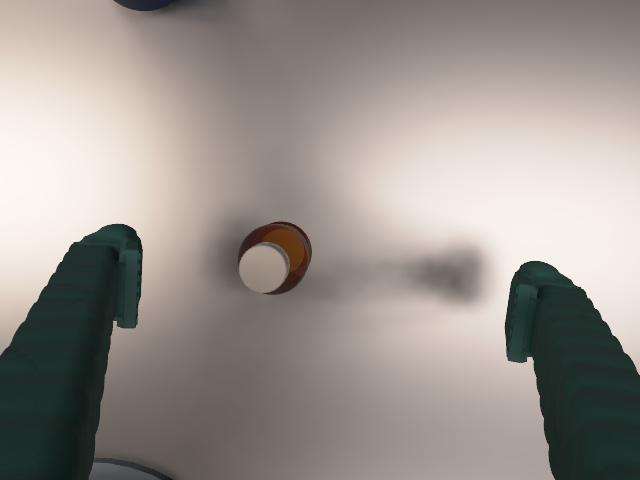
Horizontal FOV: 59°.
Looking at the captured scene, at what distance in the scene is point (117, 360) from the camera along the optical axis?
1.249ft

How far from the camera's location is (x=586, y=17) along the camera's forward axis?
1.168 ft

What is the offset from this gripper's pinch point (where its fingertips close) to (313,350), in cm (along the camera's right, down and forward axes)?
(-0.7, 4.9, 7.4)

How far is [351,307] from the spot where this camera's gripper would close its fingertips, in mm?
76

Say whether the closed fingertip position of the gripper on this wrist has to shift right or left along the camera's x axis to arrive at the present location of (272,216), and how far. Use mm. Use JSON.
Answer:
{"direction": "left", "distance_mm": 34}

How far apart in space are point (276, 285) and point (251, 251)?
0.021 meters

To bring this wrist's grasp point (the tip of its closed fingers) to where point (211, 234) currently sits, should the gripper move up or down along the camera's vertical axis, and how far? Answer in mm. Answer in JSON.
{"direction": "up", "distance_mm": 28}

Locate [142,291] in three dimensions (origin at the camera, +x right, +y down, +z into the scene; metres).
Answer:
(-0.118, 0.034, 0.377)

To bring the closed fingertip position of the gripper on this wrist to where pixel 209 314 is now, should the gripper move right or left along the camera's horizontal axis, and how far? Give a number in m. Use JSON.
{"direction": "left", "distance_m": 0.077}

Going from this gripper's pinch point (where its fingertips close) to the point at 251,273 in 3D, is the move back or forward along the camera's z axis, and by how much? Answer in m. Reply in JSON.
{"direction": "back", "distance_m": 0.026}

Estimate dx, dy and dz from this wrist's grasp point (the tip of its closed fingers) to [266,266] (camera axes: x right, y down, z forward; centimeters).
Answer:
(-2.9, -1.1, -2.6)

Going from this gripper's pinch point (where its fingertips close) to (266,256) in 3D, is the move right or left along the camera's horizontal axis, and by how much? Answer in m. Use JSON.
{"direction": "left", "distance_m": 0.029}

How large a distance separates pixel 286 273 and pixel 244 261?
21 millimetres

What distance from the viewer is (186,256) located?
0.374m

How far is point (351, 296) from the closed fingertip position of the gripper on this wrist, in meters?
0.074

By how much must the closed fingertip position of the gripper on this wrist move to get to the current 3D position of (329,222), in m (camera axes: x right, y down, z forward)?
(0.003, -0.036, 0.068)

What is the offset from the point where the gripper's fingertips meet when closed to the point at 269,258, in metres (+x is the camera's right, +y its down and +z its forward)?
(-0.027, -0.015, -0.027)

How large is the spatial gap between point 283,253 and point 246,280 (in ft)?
0.075

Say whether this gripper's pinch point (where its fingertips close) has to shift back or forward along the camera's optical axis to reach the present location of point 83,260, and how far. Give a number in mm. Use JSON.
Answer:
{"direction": "back", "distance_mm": 63}

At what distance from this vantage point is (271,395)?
1.244ft
